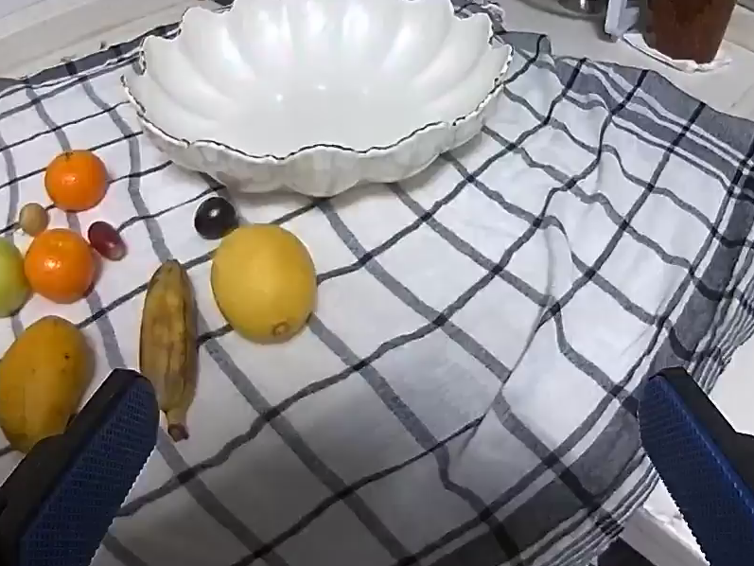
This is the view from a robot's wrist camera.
Prompt: Suppose the picture is rotated 270 degrees counterclockwise. Is the dark plum seen at (215, 216) then in the top or bottom half?
Response: top

Prompt: Would the dark plum seen at (215, 216) have to move leftward in the picture to reach its centre?
Response: no

